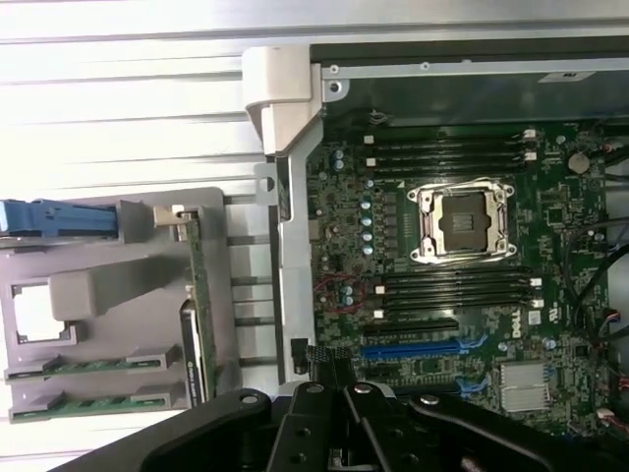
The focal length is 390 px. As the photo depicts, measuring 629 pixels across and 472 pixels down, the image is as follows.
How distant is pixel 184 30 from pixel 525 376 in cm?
46.3

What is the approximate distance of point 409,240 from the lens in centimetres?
36.2

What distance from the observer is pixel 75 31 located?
367 mm

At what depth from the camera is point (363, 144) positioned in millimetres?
352

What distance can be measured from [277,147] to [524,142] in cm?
25.9

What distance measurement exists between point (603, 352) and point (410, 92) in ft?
1.041

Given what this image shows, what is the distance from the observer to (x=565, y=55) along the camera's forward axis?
21.2 centimetres

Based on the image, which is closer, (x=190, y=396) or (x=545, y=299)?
(x=190, y=396)

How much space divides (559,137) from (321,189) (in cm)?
23.1

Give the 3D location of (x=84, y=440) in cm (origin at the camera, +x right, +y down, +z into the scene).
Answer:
(-22.6, 19.7, 37.7)

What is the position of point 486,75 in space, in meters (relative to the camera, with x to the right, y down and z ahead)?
(0.096, -0.092, 0.214)

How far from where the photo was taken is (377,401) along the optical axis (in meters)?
0.099

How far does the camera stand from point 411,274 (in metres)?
0.361

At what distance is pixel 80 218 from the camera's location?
278 millimetres

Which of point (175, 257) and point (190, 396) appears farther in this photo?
point (175, 257)

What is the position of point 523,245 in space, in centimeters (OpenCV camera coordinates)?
(19.9, 0.5, 36.6)

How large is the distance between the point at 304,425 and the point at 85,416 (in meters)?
0.387

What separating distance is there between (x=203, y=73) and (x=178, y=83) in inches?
1.04

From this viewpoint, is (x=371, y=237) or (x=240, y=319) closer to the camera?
(x=371, y=237)

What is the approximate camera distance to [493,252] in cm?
36.1

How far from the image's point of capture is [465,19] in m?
0.372
